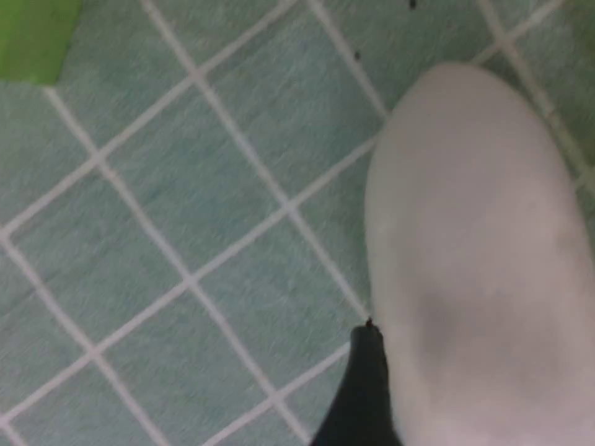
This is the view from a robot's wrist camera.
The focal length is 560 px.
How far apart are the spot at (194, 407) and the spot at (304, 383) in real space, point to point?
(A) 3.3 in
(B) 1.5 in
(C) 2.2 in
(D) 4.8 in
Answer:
B
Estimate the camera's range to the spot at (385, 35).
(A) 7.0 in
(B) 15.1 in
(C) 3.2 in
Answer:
A
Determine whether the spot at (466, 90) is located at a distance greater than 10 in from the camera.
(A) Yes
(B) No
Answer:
B
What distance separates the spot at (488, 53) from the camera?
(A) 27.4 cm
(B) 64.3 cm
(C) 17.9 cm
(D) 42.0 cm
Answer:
C
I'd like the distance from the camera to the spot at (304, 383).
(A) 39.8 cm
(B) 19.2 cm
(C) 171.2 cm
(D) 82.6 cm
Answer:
B
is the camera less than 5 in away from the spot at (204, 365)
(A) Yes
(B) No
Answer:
B
